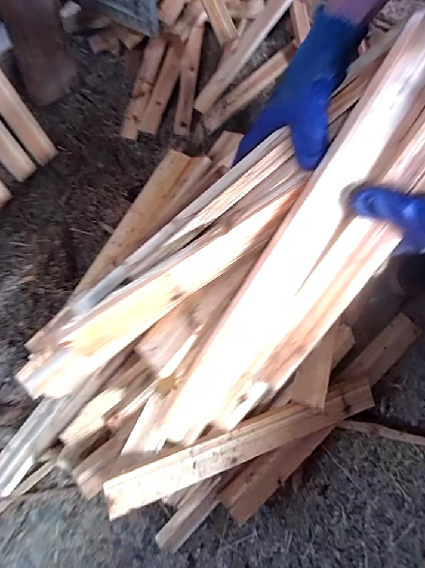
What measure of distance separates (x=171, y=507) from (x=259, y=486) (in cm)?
15.1

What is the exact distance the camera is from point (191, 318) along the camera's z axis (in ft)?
1.40

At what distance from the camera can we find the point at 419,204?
1.099 feet

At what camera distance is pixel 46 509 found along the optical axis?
64.0cm

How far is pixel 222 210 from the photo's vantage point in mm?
384

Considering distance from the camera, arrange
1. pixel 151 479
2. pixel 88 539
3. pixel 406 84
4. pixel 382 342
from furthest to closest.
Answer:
pixel 382 342 > pixel 88 539 > pixel 151 479 > pixel 406 84

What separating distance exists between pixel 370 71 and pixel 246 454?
55.1 centimetres

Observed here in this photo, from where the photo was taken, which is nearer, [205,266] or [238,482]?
[205,266]

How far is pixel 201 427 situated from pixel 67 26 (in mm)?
1004

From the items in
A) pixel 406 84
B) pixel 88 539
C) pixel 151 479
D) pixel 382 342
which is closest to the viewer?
pixel 406 84

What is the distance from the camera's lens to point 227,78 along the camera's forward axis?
83.4 centimetres

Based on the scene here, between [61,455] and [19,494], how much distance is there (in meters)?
0.10

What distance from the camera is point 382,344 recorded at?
2.500 ft

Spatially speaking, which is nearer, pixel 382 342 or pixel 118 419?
pixel 118 419

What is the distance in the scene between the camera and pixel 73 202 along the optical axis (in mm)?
767

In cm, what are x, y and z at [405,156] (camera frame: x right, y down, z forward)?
(17.1, -11.8, 33.9)

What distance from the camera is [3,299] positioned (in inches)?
27.79

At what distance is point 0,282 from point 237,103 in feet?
2.28

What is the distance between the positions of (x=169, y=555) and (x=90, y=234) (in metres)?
0.60

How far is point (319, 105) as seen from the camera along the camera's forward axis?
0.34m

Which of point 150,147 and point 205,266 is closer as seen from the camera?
point 205,266

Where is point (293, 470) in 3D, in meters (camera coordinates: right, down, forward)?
(0.128, 0.300, 0.667)

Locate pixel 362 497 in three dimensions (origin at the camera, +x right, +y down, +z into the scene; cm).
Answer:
(25.1, 35.9, 71.7)
